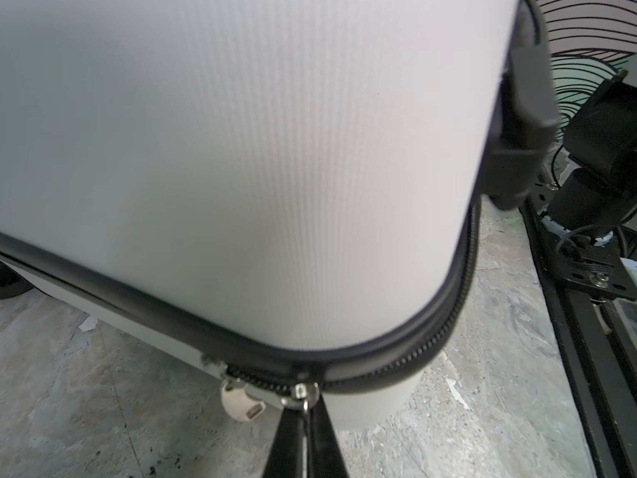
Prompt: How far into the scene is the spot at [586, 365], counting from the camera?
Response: 249 mm

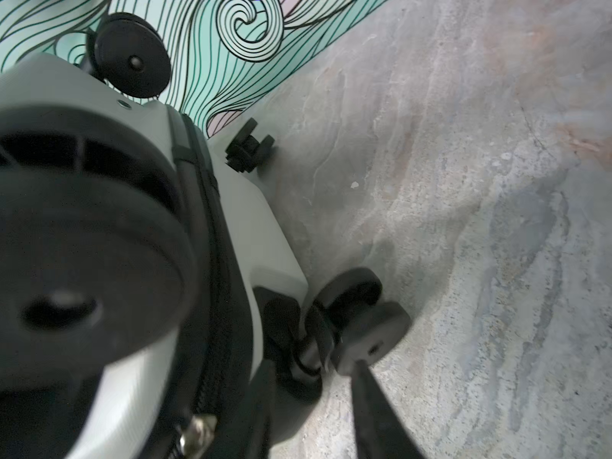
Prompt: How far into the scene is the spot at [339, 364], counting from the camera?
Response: 156 mm

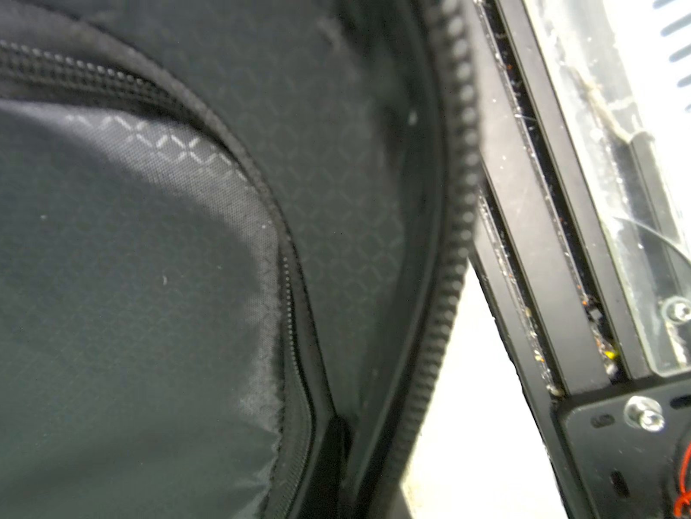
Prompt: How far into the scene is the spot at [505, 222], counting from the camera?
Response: 143 mm

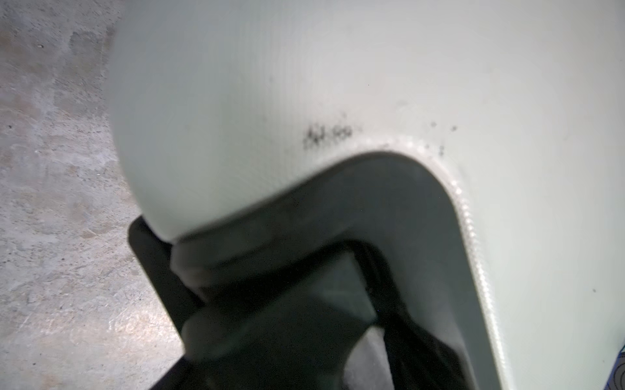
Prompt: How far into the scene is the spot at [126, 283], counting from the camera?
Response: 195 mm

